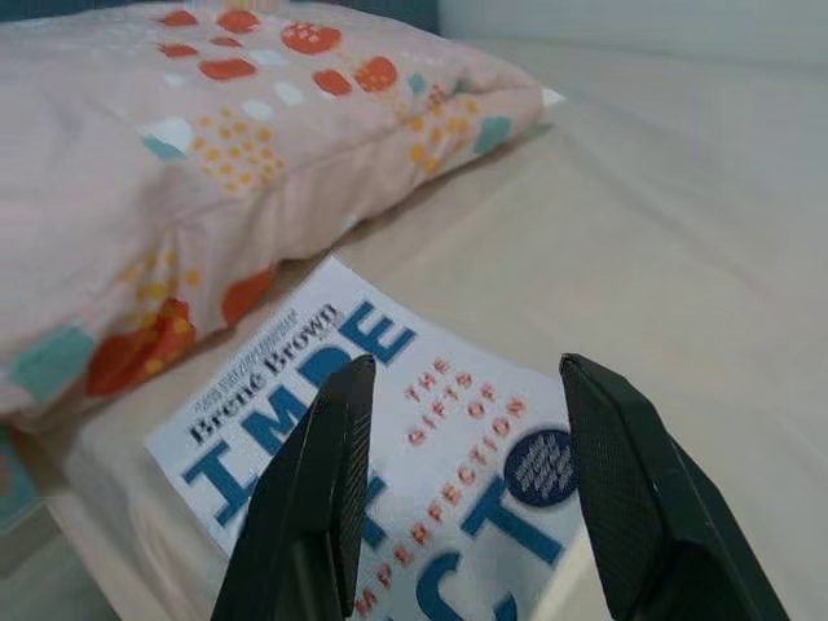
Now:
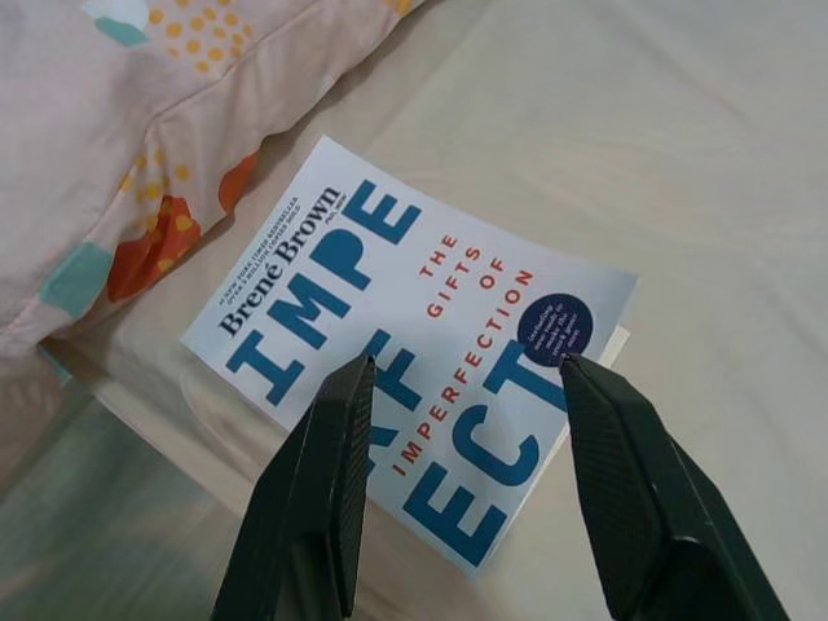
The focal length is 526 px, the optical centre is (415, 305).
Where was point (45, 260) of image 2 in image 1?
[26, 335]
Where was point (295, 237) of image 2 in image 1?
[287, 350]
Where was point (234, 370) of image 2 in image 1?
[190, 482]
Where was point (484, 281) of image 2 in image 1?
[473, 409]
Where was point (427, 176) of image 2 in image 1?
[433, 312]
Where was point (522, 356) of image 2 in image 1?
[506, 495]
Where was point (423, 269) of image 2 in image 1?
[411, 393]
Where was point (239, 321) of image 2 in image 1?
[210, 430]
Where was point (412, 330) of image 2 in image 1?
[389, 456]
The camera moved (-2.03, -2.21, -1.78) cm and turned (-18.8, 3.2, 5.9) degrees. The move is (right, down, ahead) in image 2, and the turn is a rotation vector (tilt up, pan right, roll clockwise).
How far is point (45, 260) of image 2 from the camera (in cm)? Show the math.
In image 1: (26, 335)
Lens distortion: small
Corrected for the turn = (26, 335) rotated by (18.8, -3.2, -5.9) degrees = (-35, 202)
Disparity in x = -35 − 45 = -80 px
Pixels from centre = -35 − 415 = -450 px
Depth = (focal length × move right − pixels from centre × move ahead) / disparity = (526 × (-2.03) − (-450) × (-1.78)) / (-80) = (-1067.78 − 801) / (-80) = -1868.78 / (-80) = 23.4 cm
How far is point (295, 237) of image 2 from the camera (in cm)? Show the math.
In image 1: (287, 350)
Lens distortion: small
Corrected for the turn = (287, 350) rotated by (18.8, -3.2, -5.9) degrees = (248, 190)
Disparity in x = 248 − 295 = -47 px
Pixels from centre = 248 − 415 = -167 px
Depth = (focal length × move right − pixels from centre × move ahead) / disparity = (526 × (-2.03) − (-167) × (-1.78)) / (-47) = (-1067.78 − 297.26) / (-47) = -1365.04 / (-47) = 29.0 cm
